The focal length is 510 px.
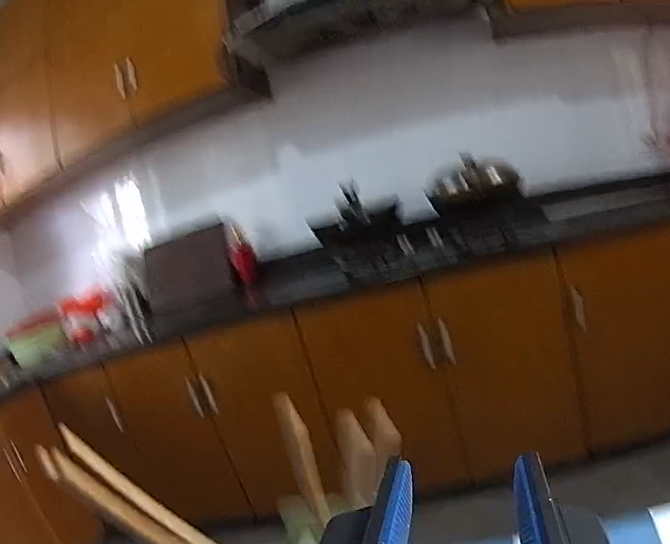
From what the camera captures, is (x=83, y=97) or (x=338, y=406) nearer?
(x=338, y=406)

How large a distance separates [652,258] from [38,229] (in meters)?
2.715

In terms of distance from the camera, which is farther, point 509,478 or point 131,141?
point 131,141

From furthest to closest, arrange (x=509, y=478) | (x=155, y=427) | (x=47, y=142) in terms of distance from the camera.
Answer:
(x=47, y=142) → (x=155, y=427) → (x=509, y=478)

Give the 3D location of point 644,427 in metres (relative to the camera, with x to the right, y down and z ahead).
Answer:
(0.947, 0.475, 1.317)

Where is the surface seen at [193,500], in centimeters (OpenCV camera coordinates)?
(-55.4, 79.5, 168.9)

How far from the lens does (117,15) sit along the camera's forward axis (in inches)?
66.39

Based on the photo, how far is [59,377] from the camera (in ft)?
5.689

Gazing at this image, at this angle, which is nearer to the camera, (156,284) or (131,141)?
(131,141)

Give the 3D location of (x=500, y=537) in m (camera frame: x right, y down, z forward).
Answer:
(0.435, 0.741, 1.230)

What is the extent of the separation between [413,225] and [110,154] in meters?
1.285

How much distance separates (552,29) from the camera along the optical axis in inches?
64.35

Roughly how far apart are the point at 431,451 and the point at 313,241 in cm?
95.0

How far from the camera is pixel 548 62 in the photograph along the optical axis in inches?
68.47

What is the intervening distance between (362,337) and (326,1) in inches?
41.24

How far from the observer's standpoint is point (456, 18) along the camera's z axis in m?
1.793

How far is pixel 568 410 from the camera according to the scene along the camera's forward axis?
1.361 metres

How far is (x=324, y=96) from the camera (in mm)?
1949

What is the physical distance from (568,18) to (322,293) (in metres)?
1.275

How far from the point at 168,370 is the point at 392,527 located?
1643 mm

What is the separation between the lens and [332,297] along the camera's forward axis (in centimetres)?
145.4

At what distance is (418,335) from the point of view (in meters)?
1.419

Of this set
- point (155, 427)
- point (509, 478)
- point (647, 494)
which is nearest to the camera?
point (647, 494)
